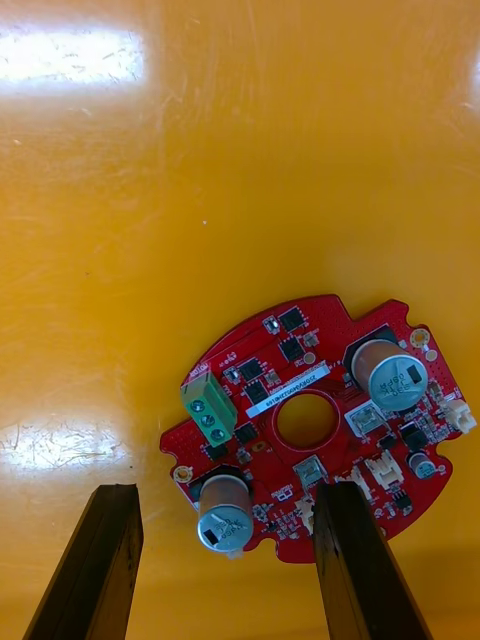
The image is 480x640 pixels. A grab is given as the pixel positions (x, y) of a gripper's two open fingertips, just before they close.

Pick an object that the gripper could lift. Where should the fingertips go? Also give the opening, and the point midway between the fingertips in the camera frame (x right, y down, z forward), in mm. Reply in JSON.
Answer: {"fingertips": [[166, 431], [256, 372]], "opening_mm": 32, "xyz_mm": [-6, 27, 114]}

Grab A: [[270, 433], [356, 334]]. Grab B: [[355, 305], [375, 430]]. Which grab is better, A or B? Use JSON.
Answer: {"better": "B", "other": "finger_hits_object"}

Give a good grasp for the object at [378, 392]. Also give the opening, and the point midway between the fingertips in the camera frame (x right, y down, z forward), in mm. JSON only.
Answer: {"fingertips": [[336, 415], [427, 316]], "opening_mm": 38, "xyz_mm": [43, 16, 113]}

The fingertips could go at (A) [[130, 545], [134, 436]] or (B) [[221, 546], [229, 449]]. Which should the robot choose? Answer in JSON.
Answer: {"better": "B", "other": "misses"}

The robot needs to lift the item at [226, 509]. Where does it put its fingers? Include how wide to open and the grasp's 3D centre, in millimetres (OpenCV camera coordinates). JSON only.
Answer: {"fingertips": [[164, 502], [287, 497]], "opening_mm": 38, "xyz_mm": [-1, 58, 120]}

